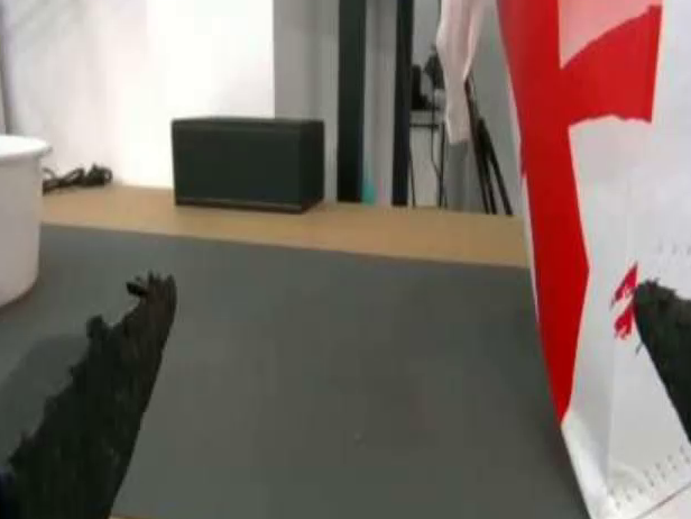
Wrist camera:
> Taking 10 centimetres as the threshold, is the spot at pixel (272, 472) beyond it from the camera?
yes
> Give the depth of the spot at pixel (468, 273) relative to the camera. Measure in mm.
Roughly 561 millimetres from the viewpoint.
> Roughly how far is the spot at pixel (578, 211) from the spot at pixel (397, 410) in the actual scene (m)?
approx 0.147 metres
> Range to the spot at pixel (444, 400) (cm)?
About 34.6 centimetres from the camera.
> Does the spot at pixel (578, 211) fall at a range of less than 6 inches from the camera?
no
